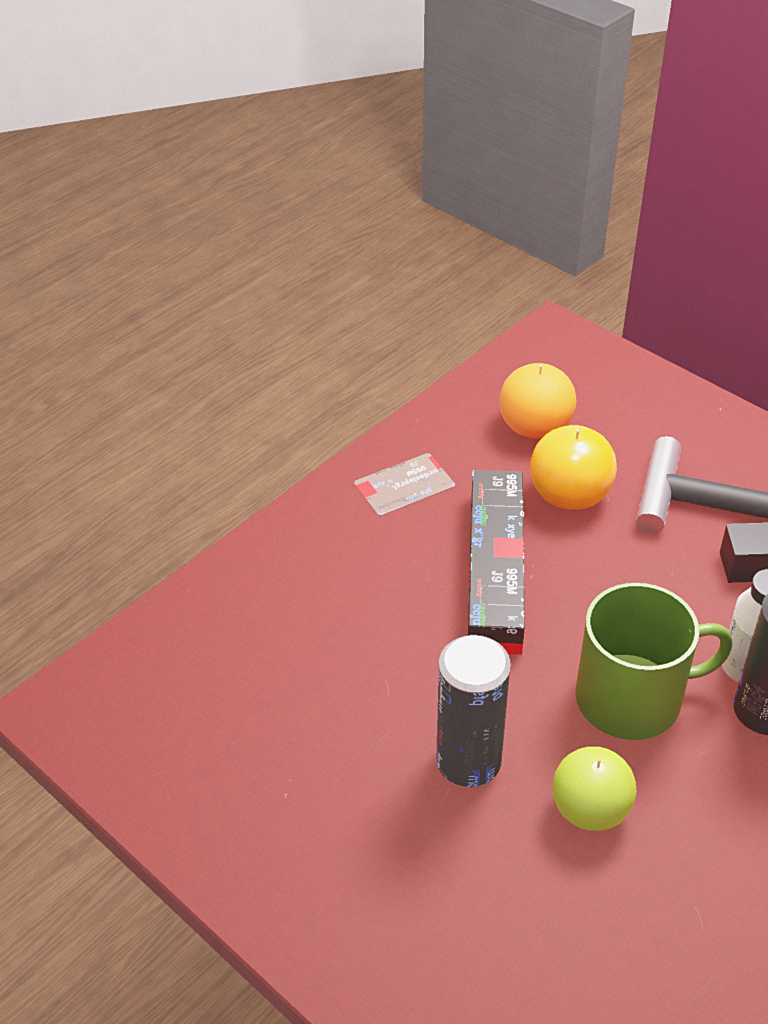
**Question:** I want to know how far the box at (497,559) is from the point at (609,690). Measure in centimetres. Round it. Format: JSON
**Answer:** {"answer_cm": 18}

**Question:** Which is farther from the spot the photo was taken from, the can at (471,710) or the hammer at (688,490)? Format: JSON
**Answer:** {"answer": "hammer"}

**Question:** depth check: the card at (404,484) vs the point at (444,917), which is farther
Format: JSON
**Answer:** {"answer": "card at (404,484)"}

**Question:** How far off is the point at (629,446) from whoever took this picture in centimetres? Round it. Format: JSON
**Answer:** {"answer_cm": 135}

**Question:** From where this photo was taken, how far away is the box at (497,559) in centimetres? Round it. Format: JSON
**Answer:** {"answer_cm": 119}

**Question:** how far apart the can at (471,710) and the hammer at (688,490)
Measure in centimetres. Round it. Format: JSON
**Answer:** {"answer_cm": 40}

**Question:** How far away does the point at (678,387) sit from the point where this was shot in centimetres? Round it. Format: JSON
**Answer:** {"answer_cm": 141}

